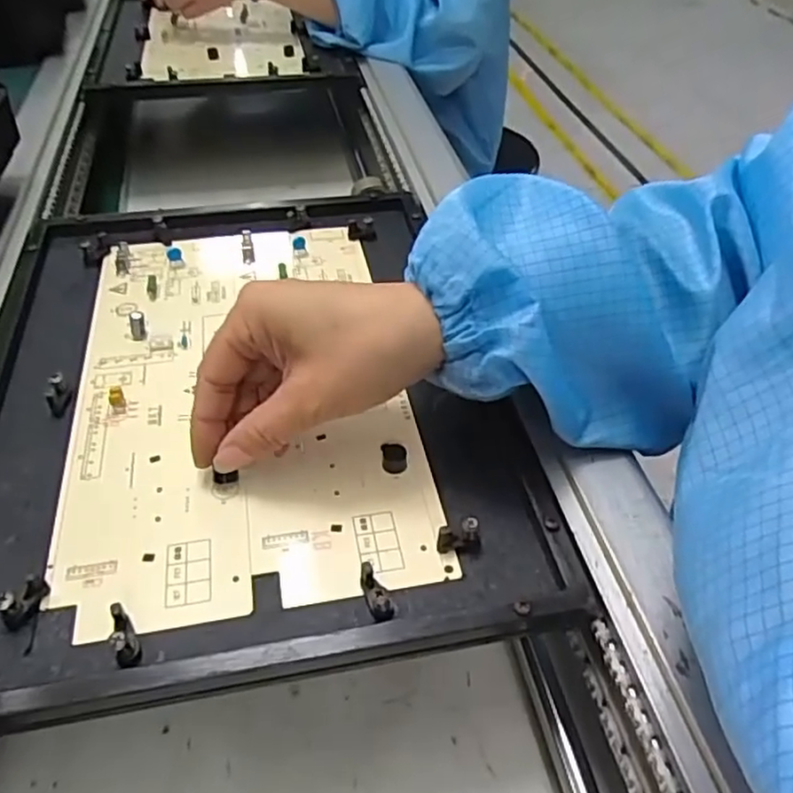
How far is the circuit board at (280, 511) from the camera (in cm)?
36.9
